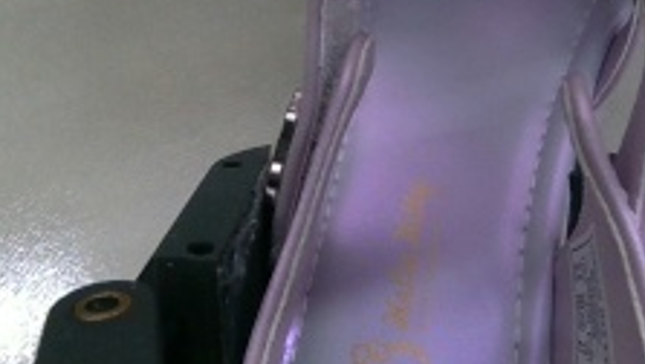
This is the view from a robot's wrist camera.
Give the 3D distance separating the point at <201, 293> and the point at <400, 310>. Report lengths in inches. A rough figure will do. Roughly 1 in in a straight line.
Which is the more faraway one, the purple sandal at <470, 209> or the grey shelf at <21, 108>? Looks like the grey shelf.
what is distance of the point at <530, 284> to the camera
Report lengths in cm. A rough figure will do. Estimated at 8 cm.
